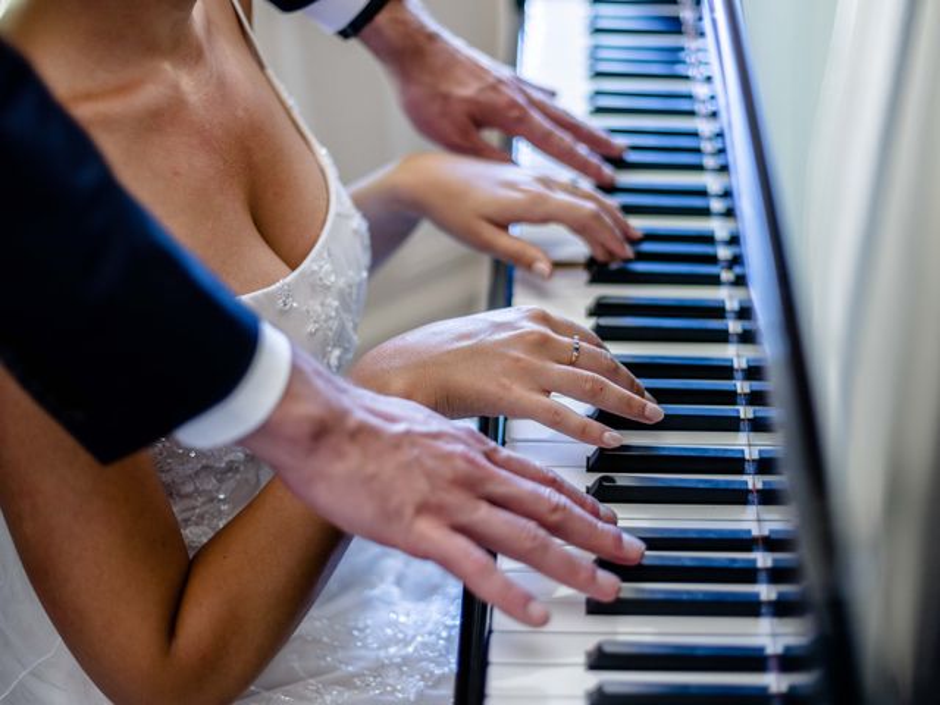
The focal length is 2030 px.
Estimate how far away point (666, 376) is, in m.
1.145
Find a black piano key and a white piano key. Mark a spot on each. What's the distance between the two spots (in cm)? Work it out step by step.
Black piano key: at (692, 657), depth ≈ 93.8 cm
White piano key: at (592, 679), depth ≈ 94.5 cm
Gap in the image plane ≈ 4.7 cm
Depth gap = 94.5 - 93.8 = 0.7 cm
Total distance = sqrt(gap in the image plane^2 + depth gap^2) = sqrt(4.7^2 + 0.7^2) = 4.8 cm
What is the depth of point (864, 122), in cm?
114.9
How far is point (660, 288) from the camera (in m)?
1.247
